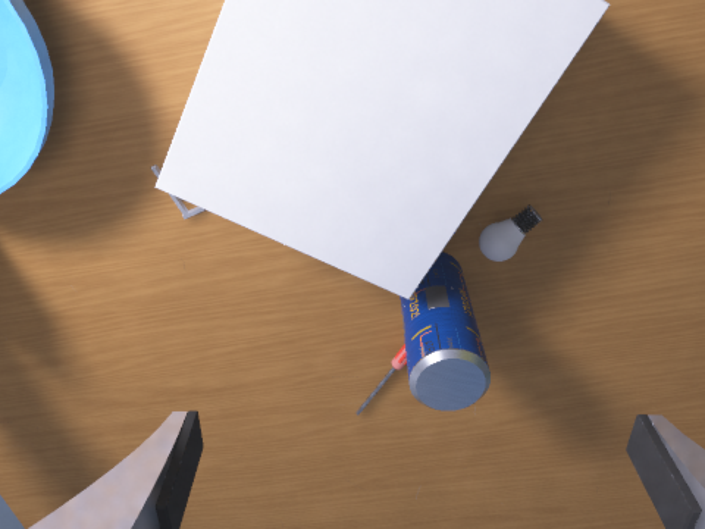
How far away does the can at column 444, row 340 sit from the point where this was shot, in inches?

15.2

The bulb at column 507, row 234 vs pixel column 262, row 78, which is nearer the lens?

pixel column 262, row 78

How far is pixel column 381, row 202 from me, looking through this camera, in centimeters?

36.4

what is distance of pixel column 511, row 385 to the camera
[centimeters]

56.4

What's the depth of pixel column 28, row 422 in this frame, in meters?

0.596

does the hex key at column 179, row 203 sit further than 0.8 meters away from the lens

no

